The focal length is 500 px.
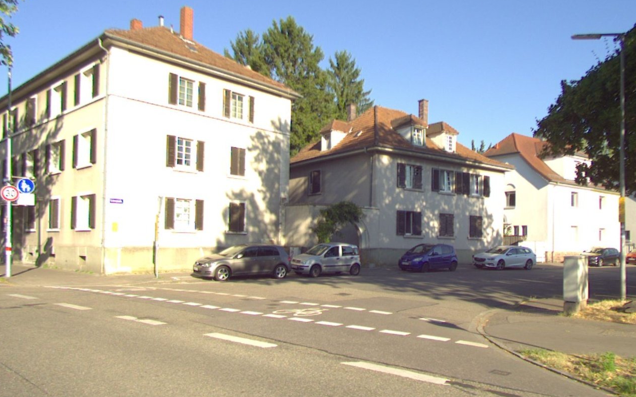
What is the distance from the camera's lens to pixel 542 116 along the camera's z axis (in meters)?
13.7

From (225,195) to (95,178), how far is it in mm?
6078

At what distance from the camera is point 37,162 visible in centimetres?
2765

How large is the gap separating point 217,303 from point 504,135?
39946 mm

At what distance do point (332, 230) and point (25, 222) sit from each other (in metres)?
16.8

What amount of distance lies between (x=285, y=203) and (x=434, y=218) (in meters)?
10.5

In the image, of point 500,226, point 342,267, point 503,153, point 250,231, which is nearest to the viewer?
point 342,267

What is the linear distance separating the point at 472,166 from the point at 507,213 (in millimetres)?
10461

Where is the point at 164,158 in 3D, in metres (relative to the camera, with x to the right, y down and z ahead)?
(-7.04, -1.74, 23.41)

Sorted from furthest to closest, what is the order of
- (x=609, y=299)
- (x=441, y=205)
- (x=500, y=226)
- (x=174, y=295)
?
(x=500, y=226)
(x=441, y=205)
(x=174, y=295)
(x=609, y=299)

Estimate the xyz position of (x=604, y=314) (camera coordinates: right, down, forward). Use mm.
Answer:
(6029, 2370, 10157)

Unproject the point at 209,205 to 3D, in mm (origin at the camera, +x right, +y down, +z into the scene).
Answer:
(-5320, 328, 24995)

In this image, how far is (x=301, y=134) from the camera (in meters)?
46.7

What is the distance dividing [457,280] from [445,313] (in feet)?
29.0

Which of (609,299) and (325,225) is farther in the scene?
(325,225)

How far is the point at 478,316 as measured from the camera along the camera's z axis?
1079cm

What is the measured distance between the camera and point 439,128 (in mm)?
35275

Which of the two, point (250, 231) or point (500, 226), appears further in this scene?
point (500, 226)

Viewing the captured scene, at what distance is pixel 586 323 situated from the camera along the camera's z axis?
9313 mm

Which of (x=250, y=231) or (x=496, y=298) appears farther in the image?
(x=250, y=231)

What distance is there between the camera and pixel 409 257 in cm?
2684

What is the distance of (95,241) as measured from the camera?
71.8ft

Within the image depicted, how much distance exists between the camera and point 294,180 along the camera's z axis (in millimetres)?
37380
